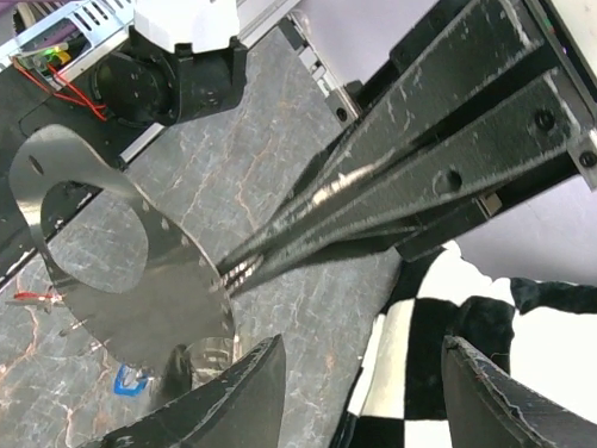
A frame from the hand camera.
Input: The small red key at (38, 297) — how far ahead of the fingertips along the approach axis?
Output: 7 inches forward.
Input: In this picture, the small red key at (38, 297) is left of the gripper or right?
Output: Left.
